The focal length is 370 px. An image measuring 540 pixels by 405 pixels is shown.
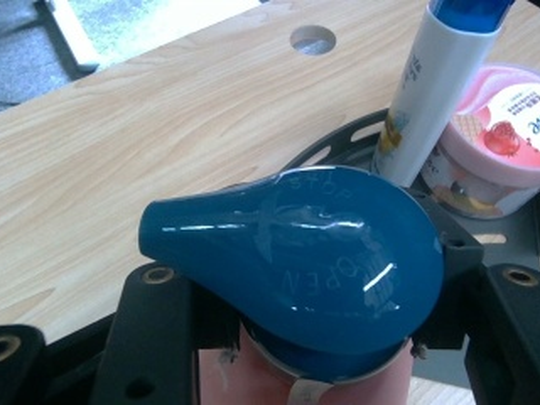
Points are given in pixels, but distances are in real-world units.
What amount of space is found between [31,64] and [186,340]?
61.53 inches

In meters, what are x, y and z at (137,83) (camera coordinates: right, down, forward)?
(-0.130, -0.118, 0.367)

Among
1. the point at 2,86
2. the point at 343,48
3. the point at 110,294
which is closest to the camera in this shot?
the point at 110,294

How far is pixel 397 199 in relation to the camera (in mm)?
77

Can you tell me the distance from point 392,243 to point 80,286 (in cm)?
25.9

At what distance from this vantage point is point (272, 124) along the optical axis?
1.101 feet

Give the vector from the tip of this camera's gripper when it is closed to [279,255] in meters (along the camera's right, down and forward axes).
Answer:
(-0.012, 0.002, -0.043)

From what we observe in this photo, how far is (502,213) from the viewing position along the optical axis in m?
0.269

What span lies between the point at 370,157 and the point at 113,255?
0.220m

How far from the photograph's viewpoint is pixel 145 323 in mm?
63

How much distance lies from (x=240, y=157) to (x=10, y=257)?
0.190m

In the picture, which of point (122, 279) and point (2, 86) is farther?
point (2, 86)

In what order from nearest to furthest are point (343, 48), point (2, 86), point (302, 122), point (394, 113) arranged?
point (394, 113) < point (302, 122) < point (343, 48) < point (2, 86)

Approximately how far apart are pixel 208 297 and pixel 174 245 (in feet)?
0.047

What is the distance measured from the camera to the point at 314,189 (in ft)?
0.249

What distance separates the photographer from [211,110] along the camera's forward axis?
13.63 inches

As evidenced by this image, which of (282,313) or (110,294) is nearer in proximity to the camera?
(282,313)

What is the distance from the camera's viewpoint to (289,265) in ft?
0.227

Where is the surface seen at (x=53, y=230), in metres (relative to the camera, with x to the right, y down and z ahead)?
(-0.168, 0.022, 0.290)

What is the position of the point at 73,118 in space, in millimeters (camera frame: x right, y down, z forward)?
(-182, -78, 347)

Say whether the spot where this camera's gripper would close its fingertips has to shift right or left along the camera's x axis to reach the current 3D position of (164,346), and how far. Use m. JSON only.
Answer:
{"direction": "left", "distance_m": 0.030}

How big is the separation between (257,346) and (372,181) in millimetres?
44

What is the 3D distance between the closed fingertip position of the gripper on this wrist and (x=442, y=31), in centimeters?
13.0

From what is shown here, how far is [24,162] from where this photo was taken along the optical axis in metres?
0.323

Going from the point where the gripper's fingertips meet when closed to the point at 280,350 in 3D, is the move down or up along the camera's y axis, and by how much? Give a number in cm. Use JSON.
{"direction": "down", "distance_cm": 2.4}

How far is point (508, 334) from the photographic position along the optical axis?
6.0cm

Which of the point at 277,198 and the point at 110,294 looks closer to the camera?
the point at 277,198
